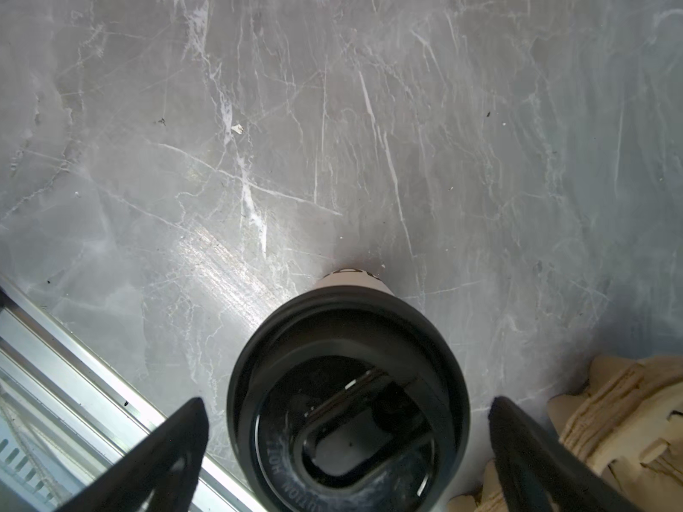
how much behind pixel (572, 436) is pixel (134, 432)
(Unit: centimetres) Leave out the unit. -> 6.9
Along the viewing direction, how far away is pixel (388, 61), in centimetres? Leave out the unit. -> 18.9
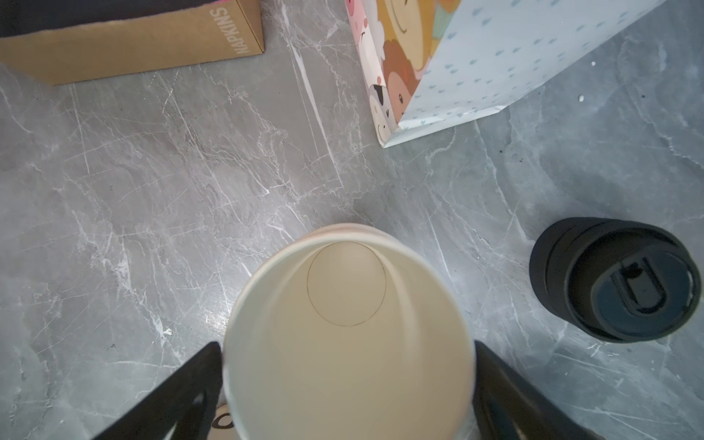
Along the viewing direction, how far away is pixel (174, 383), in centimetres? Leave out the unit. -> 7.3
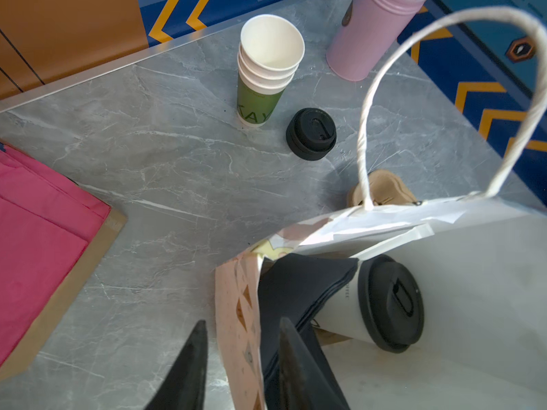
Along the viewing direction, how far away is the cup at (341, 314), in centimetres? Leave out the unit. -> 25.5
